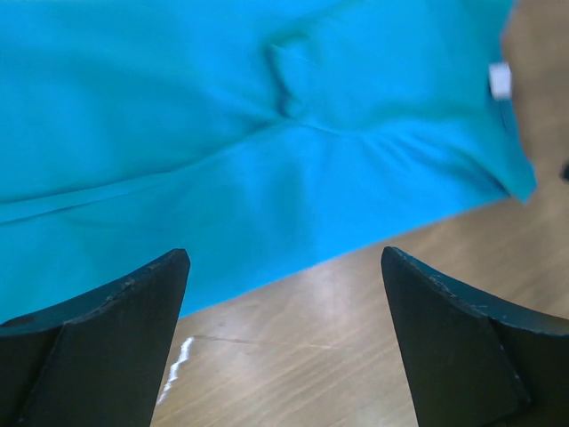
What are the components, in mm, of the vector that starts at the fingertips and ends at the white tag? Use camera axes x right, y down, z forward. (187, -136, 144)
